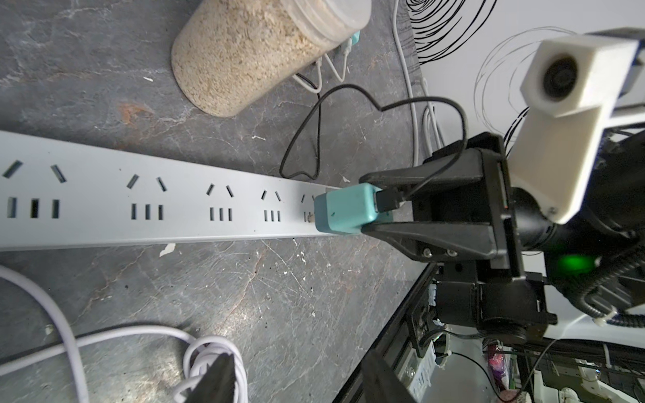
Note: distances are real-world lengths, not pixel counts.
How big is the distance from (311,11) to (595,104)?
5.75 inches

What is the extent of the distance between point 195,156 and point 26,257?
0.339 feet

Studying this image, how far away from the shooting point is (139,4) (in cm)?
17.0

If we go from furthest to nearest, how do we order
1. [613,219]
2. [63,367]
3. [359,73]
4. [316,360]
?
[359,73] → [316,360] → [613,219] → [63,367]

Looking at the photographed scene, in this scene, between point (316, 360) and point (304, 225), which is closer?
point (304, 225)

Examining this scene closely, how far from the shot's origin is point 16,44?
121mm

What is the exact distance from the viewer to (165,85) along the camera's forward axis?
0.177 meters

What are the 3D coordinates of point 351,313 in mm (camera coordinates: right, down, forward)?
(31, 118, 308)

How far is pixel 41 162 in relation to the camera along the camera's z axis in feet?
0.333

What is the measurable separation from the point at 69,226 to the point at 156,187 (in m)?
0.040

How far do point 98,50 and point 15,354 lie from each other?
15.3 centimetres

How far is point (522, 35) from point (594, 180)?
0.547 metres

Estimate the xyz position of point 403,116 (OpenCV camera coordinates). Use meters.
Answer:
(0.147, -0.145, 0.517)

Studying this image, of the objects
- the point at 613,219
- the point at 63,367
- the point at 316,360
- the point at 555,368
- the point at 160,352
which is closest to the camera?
the point at 63,367

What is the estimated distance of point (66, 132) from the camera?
13.2 centimetres

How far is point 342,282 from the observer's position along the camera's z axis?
302 millimetres

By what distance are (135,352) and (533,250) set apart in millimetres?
287

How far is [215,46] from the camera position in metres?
0.153

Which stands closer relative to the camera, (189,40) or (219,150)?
(189,40)

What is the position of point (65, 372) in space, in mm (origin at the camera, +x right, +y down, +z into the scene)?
(-125, 78, 119)

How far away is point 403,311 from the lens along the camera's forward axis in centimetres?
40.1

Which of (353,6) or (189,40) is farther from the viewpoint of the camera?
(189,40)

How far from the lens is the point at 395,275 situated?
1.324ft
